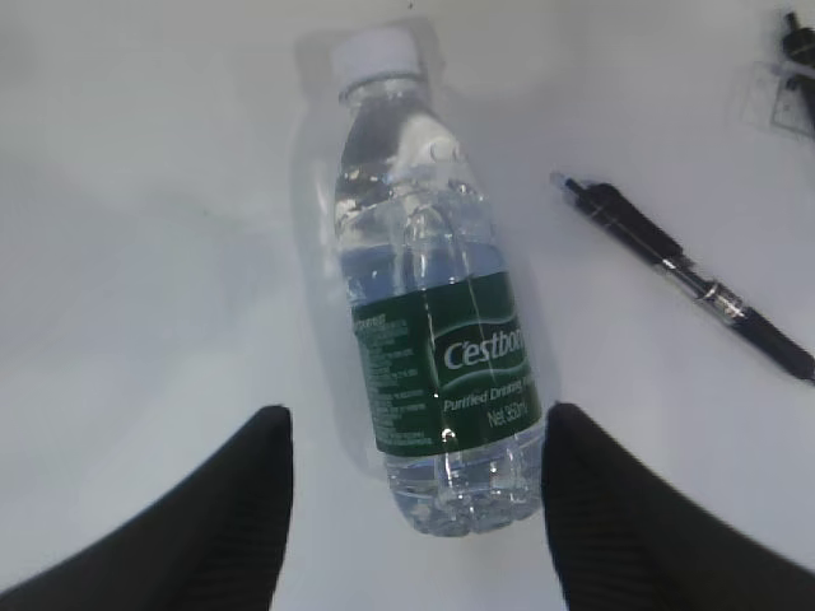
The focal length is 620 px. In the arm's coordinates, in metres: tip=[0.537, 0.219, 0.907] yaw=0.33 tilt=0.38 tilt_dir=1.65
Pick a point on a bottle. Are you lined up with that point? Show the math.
Bottle: at (446, 365)
Going straight down, the gripper lands at: (390, 379)
Error right in the picture ≈ 0.017 m
Error up in the picture ≈ 0.005 m
Picture right, in the arm's axes = (cos(yaw), sin(yaw)) = (cos(0.33), sin(0.33)) = (0.946, 0.324)
Picture up, in the arm's axes = (-sin(yaw), cos(yaw)) = (-0.324, 0.946)
Move = error right × picture right + error up × picture up = 0.017 × (0.946, 0.324) + 0.005 × (-0.324, 0.946) = (0.014, 0.010) m
Target = tip + move = (0.537, 0.219) + (0.014, 0.010) = (0.551, 0.229) m
Length of the move = √(0.014² + 0.010²) = 0.017 m
Lined up (within 0.02 m)? 0.017 < 0.02, so yes
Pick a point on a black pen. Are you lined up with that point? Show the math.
Black pen: at (601, 203)
Going straight down, the gripper lands at: (390, 379)
Error right in the picture ≈ 0.091 m
Error up in the picture ≈ 0.066 m
Picture right, in the arm's axes = (cos(yaw), sin(yaw)) = (cos(0.33), sin(0.33)) = (0.946, 0.324)
Picture up, in the arm's axes = (-sin(yaw), cos(yaw)) = (-0.324, 0.946)
Move = error right × picture right + error up × picture up = 0.091 × (0.946, 0.324) + 0.066 × (-0.324, 0.946) = (0.065, 0.092) m
Target = tip + move = (0.537, 0.219) + (0.065, 0.092) = (0.602, 0.311) m
Length of the move = √(0.065² + 0.092²) = 0.113 m
Lined up (within 0.02 m)? 0.113 ≥ 0.02, so no
